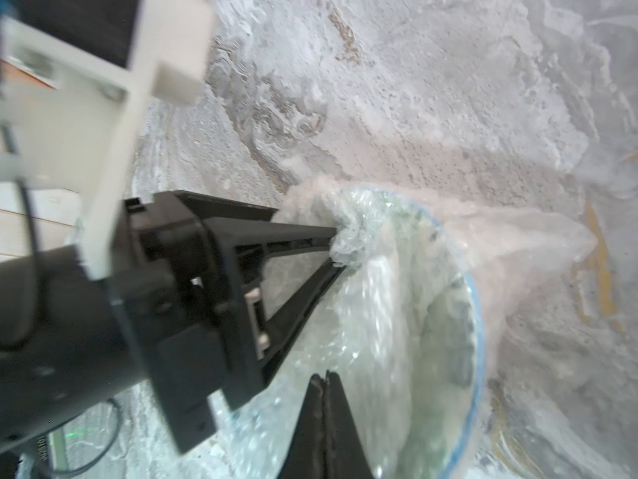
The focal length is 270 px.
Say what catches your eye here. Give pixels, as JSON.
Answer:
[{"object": "bowl", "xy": [451, 327]}]

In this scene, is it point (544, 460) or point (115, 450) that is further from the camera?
point (115, 450)

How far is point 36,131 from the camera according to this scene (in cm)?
8.3

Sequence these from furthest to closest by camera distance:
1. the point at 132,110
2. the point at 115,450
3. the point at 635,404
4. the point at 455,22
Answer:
the point at 115,450 → the point at 455,22 → the point at 635,404 → the point at 132,110

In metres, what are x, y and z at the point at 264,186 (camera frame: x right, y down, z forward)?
(-0.047, -0.043, 0.233)

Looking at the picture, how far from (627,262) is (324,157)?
0.17 meters

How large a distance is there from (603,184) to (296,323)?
6.02 inches

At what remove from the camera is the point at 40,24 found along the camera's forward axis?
73 mm

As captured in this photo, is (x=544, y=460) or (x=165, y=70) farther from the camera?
(x=544, y=460)

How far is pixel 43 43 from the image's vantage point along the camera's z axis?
7.4cm

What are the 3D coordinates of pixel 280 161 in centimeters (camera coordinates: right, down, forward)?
(-3.2, -6.3, 23.0)

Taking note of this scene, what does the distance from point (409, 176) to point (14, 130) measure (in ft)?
0.56

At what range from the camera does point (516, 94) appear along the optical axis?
0.15m

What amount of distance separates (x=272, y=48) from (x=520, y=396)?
0.32m

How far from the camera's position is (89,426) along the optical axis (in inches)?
11.36

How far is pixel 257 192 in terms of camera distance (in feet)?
0.77

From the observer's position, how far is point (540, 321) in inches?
4.78

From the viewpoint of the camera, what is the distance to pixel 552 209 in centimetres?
12.7
